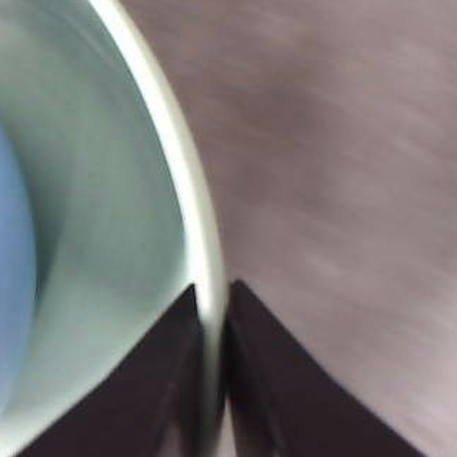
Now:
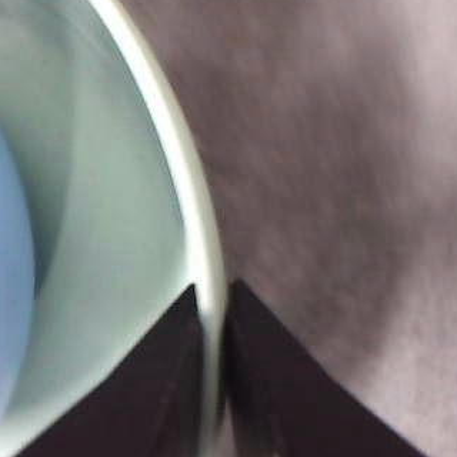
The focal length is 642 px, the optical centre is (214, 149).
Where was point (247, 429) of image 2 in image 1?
on the gripper
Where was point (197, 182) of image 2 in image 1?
moved
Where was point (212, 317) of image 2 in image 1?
moved
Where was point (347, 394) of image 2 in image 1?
on the gripper
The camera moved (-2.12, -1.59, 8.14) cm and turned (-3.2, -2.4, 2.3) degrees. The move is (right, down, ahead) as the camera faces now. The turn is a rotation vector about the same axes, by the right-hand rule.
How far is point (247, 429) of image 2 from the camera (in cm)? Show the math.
Match in image 1: it moves with the camera, so can't triangulate
Depth by eye ≈ 9.8 cm
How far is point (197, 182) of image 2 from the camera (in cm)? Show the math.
Match in image 1: it moved, so can't triangulate
Depth by eye ≈ 10.8 cm
